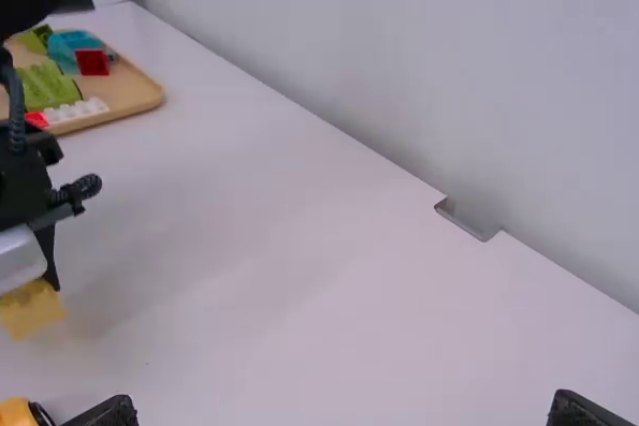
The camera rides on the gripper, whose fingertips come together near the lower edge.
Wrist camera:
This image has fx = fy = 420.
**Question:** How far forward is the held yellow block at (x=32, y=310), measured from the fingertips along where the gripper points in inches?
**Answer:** 6.0 inches.

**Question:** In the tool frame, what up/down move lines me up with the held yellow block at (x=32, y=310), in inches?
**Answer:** 2.7 inches down.

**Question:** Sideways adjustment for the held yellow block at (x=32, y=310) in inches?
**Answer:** 7.7 inches to the left.

